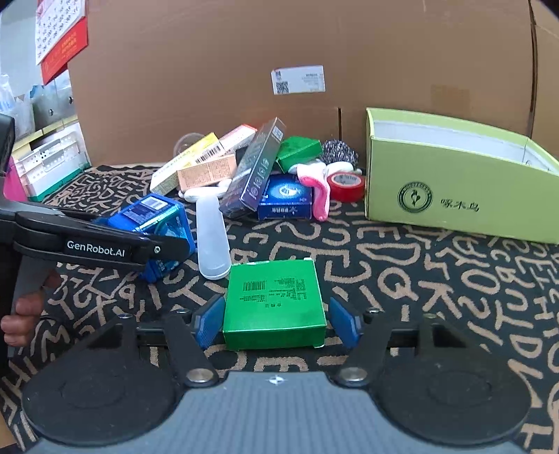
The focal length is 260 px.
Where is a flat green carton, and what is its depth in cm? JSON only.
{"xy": [274, 300], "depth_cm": 16.0}
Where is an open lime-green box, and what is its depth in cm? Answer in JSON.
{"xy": [454, 188], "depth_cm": 21.4}
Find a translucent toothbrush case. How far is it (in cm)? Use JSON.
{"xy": [211, 236], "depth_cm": 20.8}
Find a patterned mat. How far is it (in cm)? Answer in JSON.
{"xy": [419, 278], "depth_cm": 19.8}
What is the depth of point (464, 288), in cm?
18.1
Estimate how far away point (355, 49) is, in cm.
29.8
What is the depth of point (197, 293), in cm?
20.7
